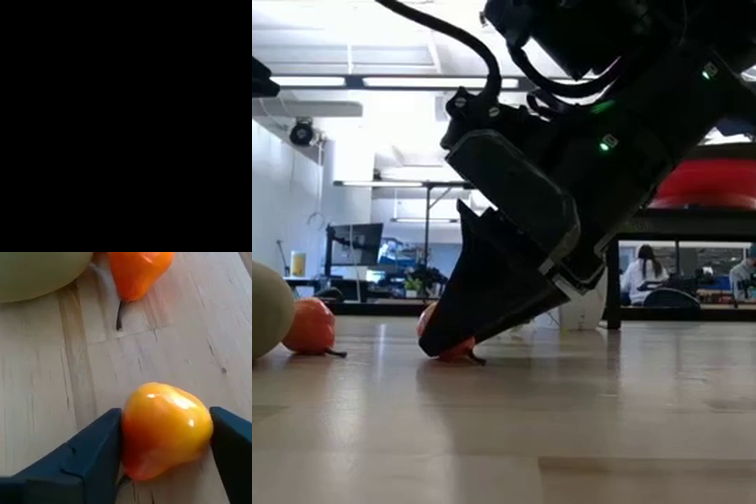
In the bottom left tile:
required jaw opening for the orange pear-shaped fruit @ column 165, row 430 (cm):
3
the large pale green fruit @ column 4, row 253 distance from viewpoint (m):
0.11
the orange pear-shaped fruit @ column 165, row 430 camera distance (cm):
9
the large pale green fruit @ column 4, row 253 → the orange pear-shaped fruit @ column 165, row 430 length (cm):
9
